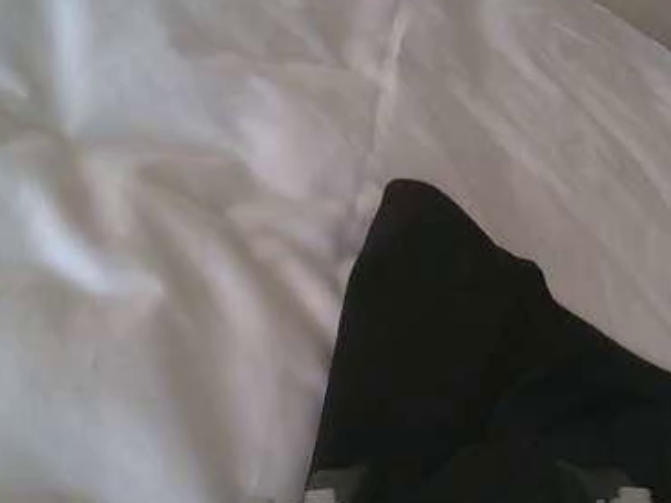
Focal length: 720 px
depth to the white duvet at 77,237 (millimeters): 269
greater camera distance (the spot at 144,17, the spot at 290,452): spot at 144,17
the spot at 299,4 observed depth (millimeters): 552
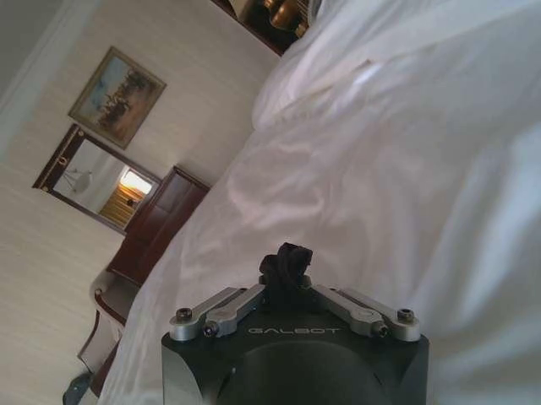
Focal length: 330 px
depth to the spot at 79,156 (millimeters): 3210
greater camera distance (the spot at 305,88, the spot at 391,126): spot at 305,88
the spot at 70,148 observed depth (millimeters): 3181
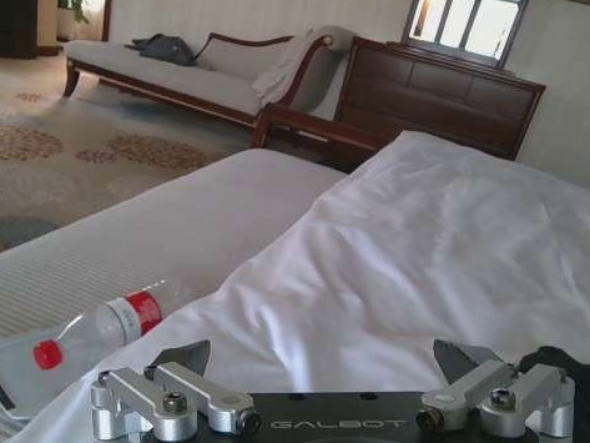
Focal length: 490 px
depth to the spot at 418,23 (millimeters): 3290
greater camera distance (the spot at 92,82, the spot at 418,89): spot at 92,82
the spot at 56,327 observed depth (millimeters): 628
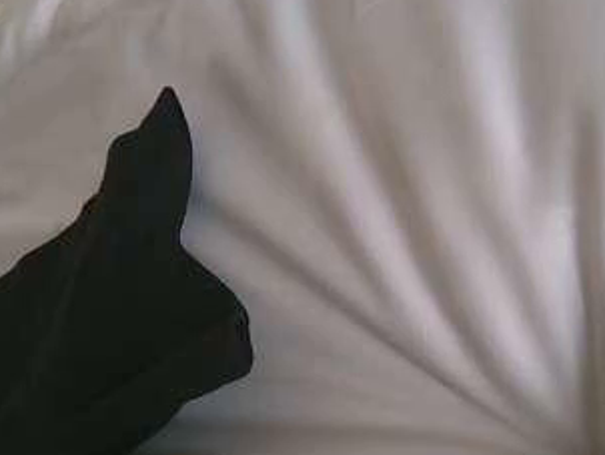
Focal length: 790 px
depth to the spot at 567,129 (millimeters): 212
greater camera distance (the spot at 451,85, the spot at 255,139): spot at 255,139
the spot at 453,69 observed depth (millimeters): 244
